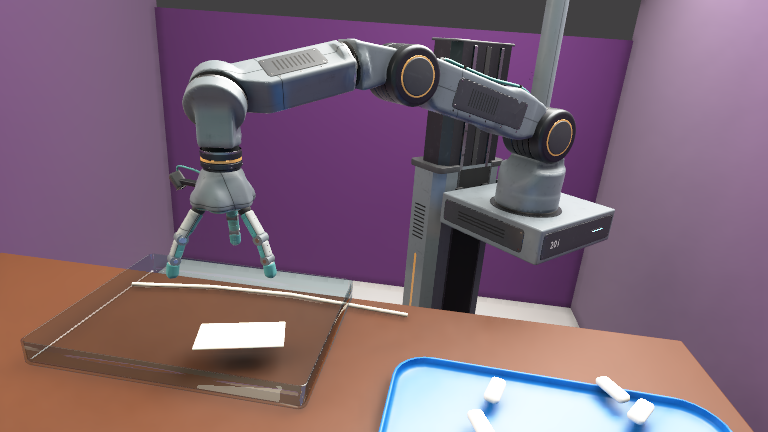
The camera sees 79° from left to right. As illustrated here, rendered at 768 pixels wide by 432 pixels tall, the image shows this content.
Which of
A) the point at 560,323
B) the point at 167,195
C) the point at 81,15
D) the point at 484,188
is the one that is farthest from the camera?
the point at 167,195

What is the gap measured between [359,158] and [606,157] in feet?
3.926

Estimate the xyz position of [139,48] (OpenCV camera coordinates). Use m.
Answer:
(-1.151, -0.789, 2.208)

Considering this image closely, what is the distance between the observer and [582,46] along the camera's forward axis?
6.875 ft

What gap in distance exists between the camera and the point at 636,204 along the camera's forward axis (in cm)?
184.7

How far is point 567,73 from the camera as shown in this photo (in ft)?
7.022

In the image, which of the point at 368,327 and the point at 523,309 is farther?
the point at 523,309

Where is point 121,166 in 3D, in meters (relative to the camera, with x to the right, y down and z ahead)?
(-1.217, -0.229, 2.174)

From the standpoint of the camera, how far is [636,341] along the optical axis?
3.030 ft

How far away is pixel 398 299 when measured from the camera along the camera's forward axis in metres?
2.478

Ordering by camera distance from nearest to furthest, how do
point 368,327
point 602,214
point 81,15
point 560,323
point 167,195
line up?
point 368,327
point 602,214
point 81,15
point 560,323
point 167,195

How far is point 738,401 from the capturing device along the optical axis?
45.25 inches

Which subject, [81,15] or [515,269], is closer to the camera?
[81,15]

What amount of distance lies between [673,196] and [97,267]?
1702 millimetres

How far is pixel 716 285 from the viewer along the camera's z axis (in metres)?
1.286

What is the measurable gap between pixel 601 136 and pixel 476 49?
138.8 centimetres

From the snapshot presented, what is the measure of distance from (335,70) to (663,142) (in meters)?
1.454

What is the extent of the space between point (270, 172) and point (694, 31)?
191.8 cm

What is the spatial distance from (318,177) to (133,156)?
2.915 feet

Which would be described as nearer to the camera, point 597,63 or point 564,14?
point 564,14

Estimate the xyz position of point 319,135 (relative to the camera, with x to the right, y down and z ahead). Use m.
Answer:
(-0.328, -0.410, 2.388)

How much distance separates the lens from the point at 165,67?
2376mm

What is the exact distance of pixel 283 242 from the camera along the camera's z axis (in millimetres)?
2617
